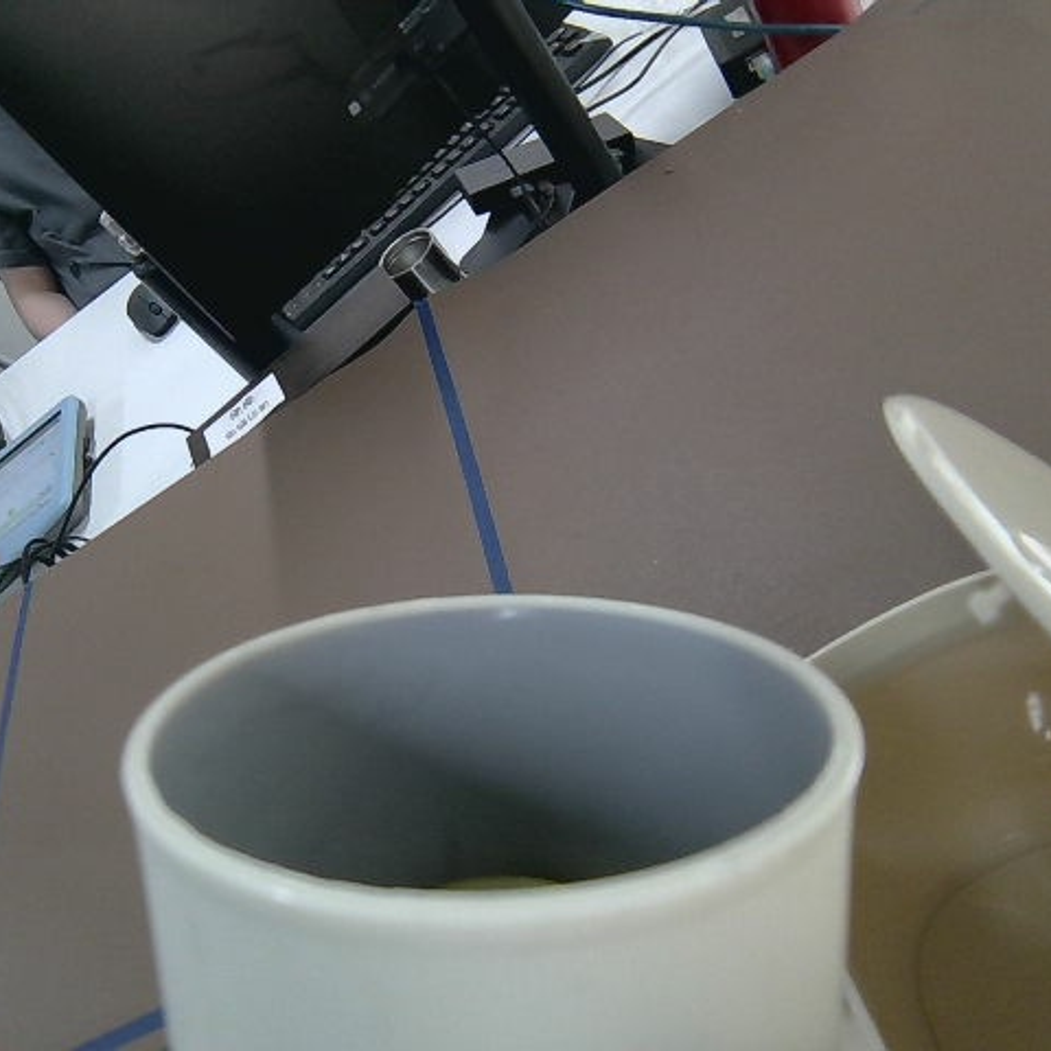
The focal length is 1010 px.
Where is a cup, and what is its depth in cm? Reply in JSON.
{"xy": [638, 771], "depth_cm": 14.2}
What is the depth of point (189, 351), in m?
1.14
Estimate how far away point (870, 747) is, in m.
0.28
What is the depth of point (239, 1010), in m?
0.09
